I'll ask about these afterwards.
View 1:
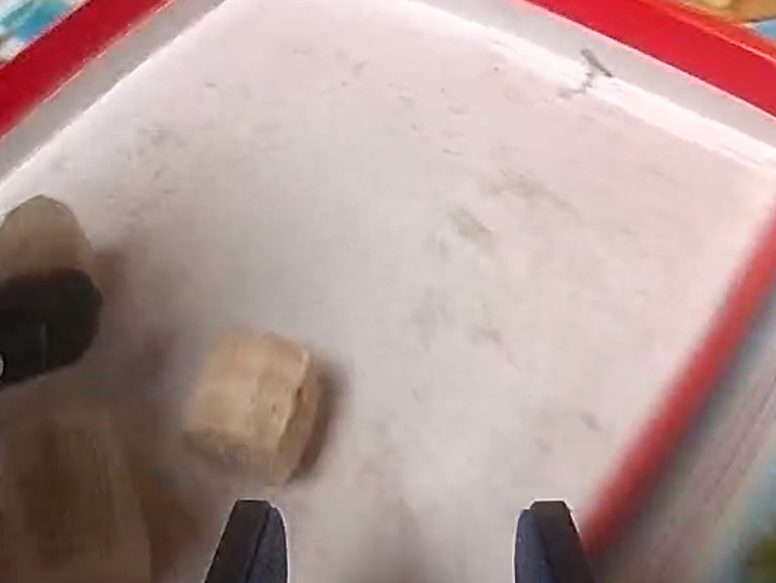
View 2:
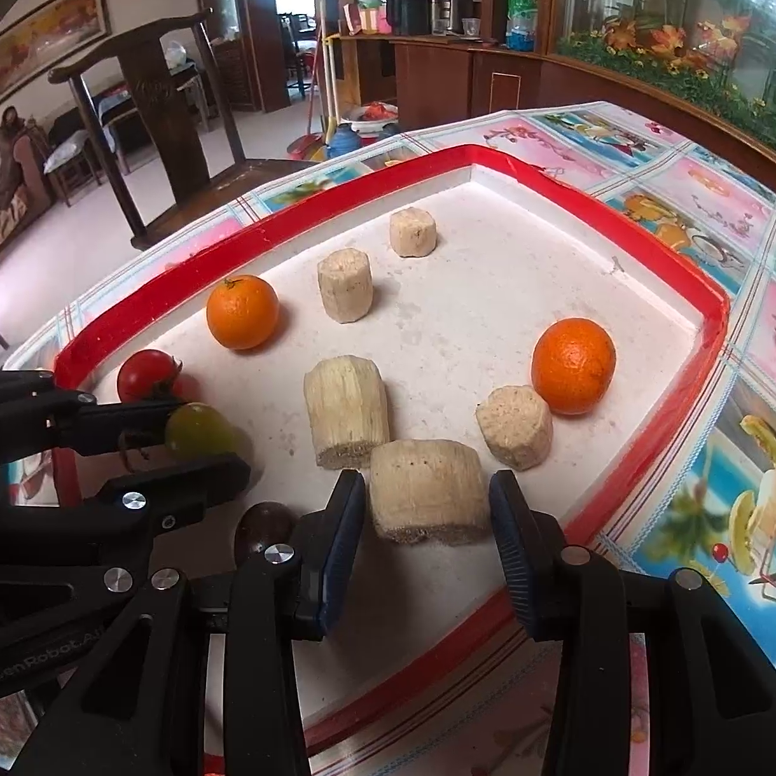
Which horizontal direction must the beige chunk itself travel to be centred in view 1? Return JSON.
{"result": "right"}
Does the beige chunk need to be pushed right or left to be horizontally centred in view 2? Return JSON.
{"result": "left"}
